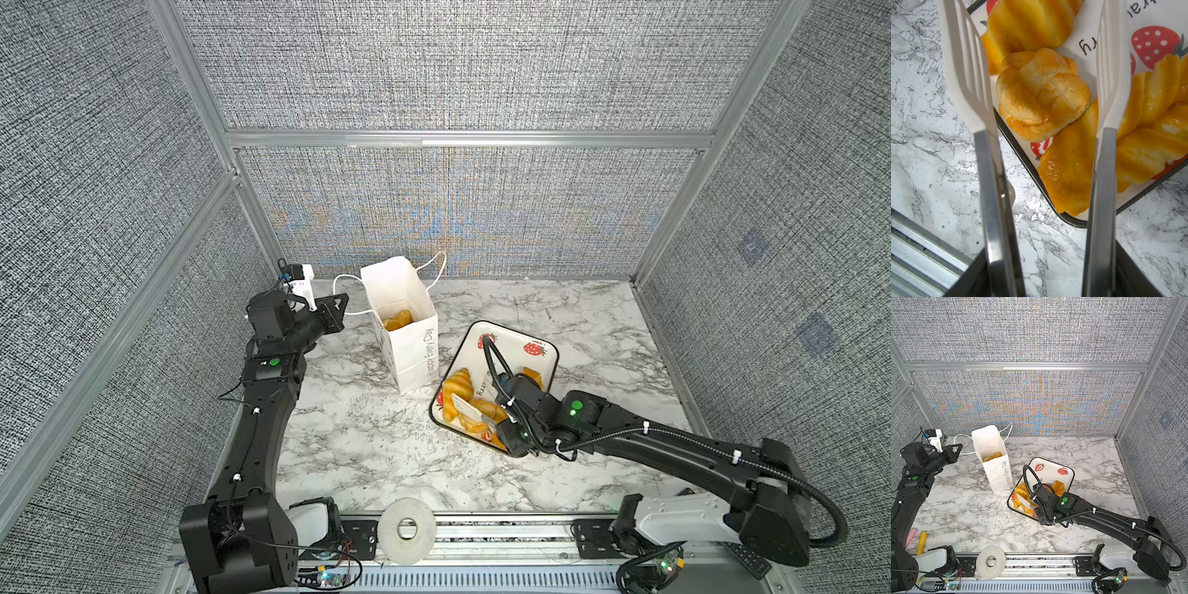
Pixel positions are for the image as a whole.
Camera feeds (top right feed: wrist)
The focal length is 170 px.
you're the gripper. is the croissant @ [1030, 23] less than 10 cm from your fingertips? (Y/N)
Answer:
N
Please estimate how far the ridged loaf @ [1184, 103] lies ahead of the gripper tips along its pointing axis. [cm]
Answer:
9.9 cm
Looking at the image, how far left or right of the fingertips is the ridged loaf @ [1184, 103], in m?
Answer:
0.130 m to the right
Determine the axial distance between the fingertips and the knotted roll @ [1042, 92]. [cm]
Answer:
9.7 cm
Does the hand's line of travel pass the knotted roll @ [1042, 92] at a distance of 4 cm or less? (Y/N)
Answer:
N
